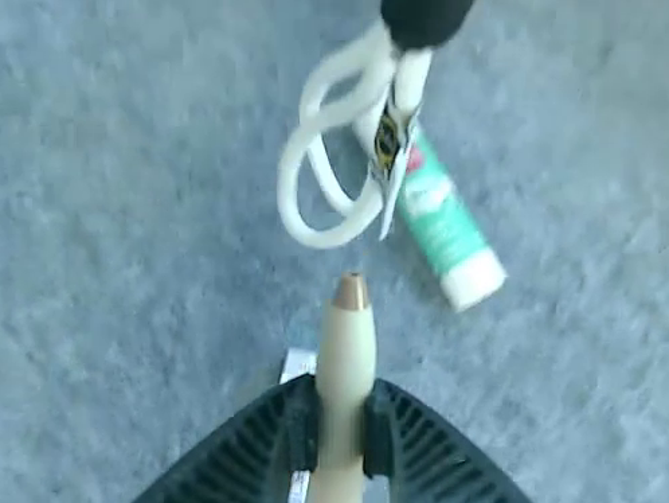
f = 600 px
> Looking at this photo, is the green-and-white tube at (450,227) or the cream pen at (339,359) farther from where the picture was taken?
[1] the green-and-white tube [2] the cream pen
[1]
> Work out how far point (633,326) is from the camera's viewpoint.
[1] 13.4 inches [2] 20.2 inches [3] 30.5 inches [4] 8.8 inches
[4]
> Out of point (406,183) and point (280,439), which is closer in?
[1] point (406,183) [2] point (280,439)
[2]
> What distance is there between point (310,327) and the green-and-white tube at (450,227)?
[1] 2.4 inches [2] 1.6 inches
[1]
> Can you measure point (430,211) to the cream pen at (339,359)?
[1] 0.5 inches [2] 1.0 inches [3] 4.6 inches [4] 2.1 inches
[3]
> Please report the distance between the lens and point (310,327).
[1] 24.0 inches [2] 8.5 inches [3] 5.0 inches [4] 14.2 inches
[2]
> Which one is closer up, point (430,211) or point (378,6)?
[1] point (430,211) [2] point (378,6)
[1]
